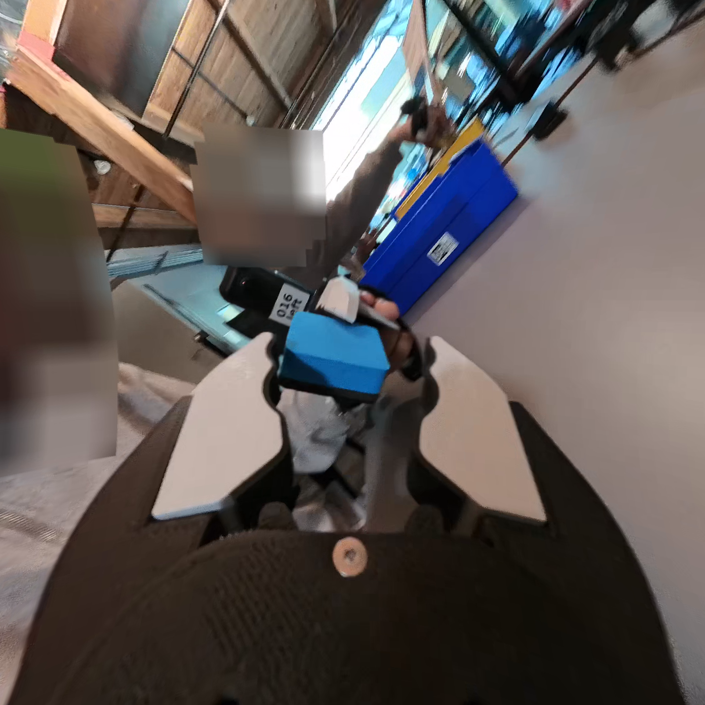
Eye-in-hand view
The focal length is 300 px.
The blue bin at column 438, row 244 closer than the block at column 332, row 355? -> No.
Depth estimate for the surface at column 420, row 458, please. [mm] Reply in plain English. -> The surface at column 420, row 458 is at a depth of 72 millimeters.
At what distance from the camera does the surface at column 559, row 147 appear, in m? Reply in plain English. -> The surface at column 559, row 147 sits 0.445 meters from the camera.
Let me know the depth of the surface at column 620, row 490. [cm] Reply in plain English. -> The distance between the lens and the surface at column 620, row 490 is 12.4 centimeters.
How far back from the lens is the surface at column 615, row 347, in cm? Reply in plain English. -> In camera coordinates, the surface at column 615, row 347 has a depth of 16.7 centimeters.
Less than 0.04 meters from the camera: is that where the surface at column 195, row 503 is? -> No.
